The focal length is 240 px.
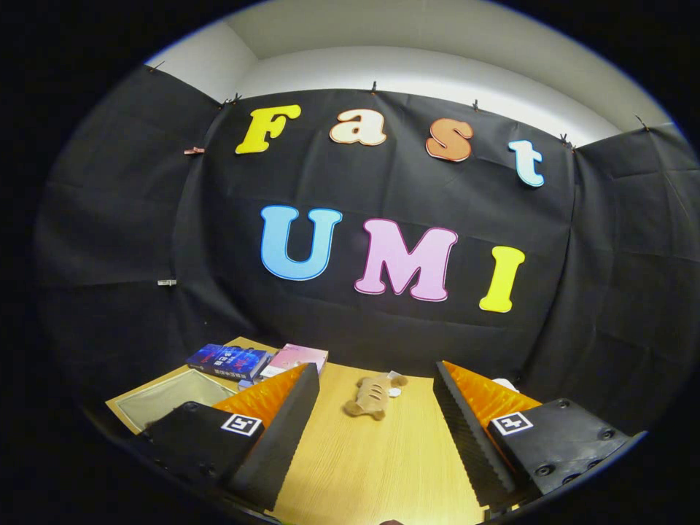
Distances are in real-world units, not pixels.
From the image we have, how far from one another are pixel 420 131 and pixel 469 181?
0.33m

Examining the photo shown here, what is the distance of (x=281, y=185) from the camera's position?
3.234 feet

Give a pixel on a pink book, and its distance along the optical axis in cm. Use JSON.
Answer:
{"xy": [298, 357], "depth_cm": 71.7}

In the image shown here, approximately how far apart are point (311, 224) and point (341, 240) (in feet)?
0.48

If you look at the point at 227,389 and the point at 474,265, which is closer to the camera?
the point at 227,389

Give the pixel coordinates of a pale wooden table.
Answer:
[375,467]

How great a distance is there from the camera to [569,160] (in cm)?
70.8

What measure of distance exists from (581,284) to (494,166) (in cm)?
72.7

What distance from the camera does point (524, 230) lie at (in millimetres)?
807

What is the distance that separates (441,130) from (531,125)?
0.58m

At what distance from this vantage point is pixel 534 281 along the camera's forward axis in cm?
80.6

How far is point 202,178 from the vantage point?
1079 mm

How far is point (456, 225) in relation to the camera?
0.86 metres

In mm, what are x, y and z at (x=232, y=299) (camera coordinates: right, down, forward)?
(-585, 198, 1068)

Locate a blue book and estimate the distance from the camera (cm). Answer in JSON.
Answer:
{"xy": [229, 361], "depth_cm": 65.3}

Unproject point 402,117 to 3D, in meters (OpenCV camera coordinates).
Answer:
(0.207, -0.754, 0.869)

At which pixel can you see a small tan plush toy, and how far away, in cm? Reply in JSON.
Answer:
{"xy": [369, 397], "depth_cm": 57.2}

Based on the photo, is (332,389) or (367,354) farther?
(367,354)

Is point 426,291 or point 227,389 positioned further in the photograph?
point 426,291

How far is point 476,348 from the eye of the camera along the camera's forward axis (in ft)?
2.82

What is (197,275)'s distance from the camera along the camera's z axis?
1046 mm
